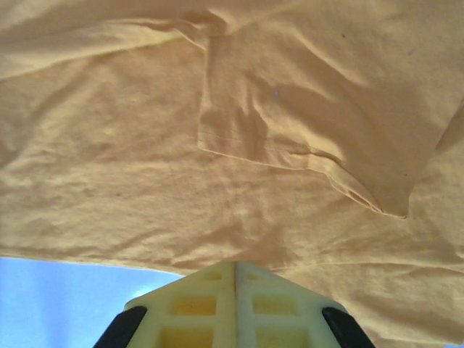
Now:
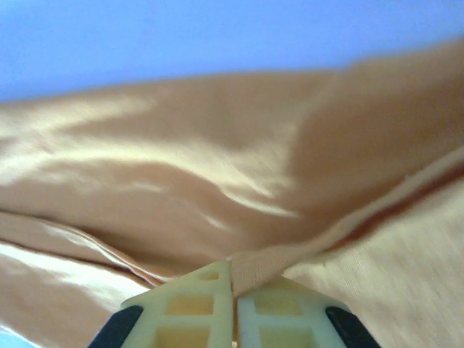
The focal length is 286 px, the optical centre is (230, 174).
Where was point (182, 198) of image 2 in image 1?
[158, 93]
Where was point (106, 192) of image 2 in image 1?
[107, 100]
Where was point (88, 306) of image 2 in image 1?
[88, 197]
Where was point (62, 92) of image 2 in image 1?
[82, 37]
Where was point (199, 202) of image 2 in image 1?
[168, 93]
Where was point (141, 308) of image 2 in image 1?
on the gripper
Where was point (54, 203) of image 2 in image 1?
[68, 117]
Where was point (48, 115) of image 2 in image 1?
[70, 53]
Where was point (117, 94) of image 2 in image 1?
[119, 33]
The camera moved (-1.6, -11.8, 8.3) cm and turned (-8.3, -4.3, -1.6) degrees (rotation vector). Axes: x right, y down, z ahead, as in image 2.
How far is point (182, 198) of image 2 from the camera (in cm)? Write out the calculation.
In image 1: (158, 93)
Lens distortion: small
With the camera's turn undone = (158, 93) rotated by (8.3, 4.3, 1.6) degrees = (180, 46)
Shift in y = 46 - 198 = -152 px
Pixels from centre = 46 - 174 = -128 px
Depth = (focal length * move down - pixels from centre * move ahead) / shift = (286 * (-11.8) - (-128) * 8.3) / (-152) = (-3374.8 - (-1062.4)) / (-152) = -2312.4 / (-152) = 15.2 cm
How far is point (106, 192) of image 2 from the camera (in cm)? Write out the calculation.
In image 1: (107, 100)
Lens distortion: small
With the camera's turn undone = (107, 100) rotated by (8.3, 4.3, 1.6) degrees = (129, 53)
Shift in y = 53 - 192 = -139 px
Pixels from centre = 53 - 174 = -121 px
Depth = (focal length * move down - pixels from centre * move ahead) / shift = (286 * (-11.8) - (-121) * 8.3) / (-139) = (-3374.8 - (-1004.3)) / (-139) = -2370.5 / (-139) = 17.1 cm
